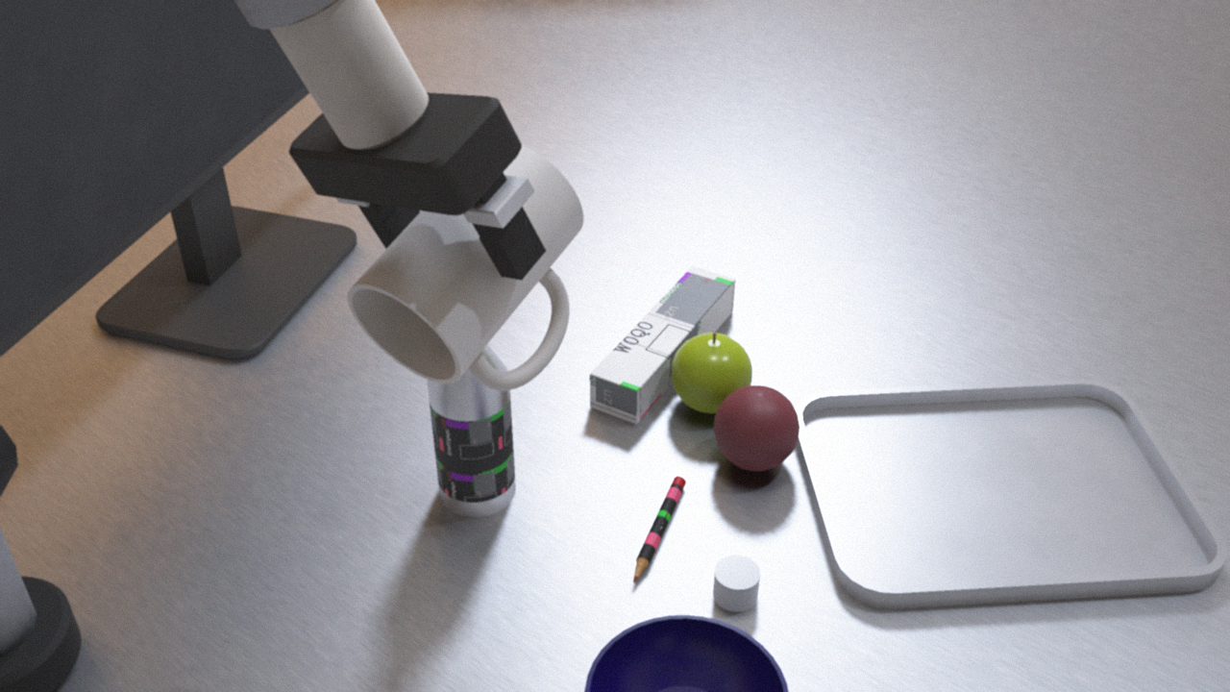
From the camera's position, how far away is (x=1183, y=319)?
1.129m

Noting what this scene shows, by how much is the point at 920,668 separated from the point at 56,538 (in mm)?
624

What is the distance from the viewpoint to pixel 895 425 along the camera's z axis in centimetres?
100.3

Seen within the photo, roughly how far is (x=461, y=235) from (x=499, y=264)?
23 millimetres

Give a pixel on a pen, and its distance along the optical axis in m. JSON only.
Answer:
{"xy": [659, 526], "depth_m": 0.901}

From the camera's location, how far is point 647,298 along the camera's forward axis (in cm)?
115.1

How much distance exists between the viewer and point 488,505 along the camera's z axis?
0.917m

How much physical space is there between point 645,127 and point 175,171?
1.875ft

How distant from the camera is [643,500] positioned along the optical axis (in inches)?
36.88

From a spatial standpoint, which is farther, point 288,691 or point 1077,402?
point 1077,402

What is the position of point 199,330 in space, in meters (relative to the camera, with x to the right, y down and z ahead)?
(-0.370, -0.014, 1.091)

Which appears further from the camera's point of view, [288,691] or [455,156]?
[288,691]

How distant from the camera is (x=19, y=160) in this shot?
0.868 metres

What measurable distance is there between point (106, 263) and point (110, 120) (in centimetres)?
11.4

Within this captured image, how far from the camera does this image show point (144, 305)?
1121 millimetres

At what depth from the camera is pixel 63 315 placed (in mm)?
1124

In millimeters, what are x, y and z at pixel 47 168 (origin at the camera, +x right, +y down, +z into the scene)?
(-415, -130, 896)

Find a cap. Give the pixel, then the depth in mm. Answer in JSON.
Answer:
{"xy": [736, 582], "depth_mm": 840}

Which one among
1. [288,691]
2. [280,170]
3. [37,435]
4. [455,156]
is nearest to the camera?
[455,156]
